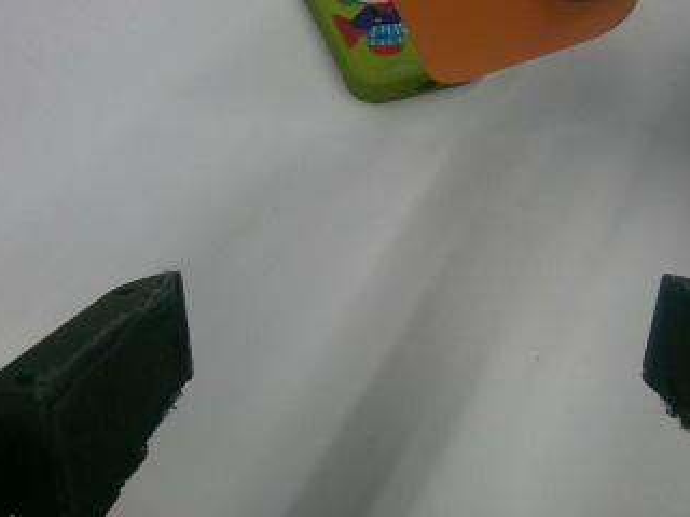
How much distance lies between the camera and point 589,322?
0.187 metres

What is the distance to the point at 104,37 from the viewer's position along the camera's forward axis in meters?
0.252

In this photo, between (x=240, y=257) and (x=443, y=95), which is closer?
(x=240, y=257)

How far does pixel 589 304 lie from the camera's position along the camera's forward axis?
0.624ft

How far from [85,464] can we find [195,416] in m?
0.112

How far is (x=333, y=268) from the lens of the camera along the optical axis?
0.196 meters

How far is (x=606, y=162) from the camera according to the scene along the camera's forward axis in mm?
223

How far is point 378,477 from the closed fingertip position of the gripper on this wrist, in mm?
84

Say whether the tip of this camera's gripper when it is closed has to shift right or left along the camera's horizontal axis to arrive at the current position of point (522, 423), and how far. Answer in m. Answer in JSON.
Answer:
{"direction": "right", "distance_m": 0.049}

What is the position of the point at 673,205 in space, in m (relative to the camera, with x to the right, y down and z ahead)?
(0.158, -0.025, 0.213)

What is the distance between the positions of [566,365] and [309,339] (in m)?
0.101

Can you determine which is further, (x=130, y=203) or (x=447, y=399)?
(x=130, y=203)

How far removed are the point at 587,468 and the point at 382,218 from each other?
0.125 metres

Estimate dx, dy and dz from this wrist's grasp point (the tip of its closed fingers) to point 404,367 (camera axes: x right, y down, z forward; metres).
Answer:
(0.006, 0.034, 0.065)

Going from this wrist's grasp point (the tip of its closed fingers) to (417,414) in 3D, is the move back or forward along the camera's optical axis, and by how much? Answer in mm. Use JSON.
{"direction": "forward", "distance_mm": 58}

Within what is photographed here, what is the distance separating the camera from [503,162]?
222 millimetres

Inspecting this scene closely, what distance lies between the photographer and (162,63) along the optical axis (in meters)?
0.245

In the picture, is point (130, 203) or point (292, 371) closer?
point (292, 371)

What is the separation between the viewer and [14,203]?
207 mm

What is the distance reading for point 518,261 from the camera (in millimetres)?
199

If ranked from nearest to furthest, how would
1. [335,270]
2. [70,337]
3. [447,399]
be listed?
1. [70,337]
2. [447,399]
3. [335,270]

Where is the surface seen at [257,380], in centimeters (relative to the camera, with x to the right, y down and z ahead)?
(-3.2, 4.5, 17.5)

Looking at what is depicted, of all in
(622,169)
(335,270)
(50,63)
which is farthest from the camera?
(50,63)

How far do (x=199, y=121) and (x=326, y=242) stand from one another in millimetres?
89

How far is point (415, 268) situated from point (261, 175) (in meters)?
0.081

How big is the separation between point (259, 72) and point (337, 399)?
169 millimetres

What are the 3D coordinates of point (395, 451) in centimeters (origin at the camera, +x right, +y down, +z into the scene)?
(1.8, 6.9, 16.5)
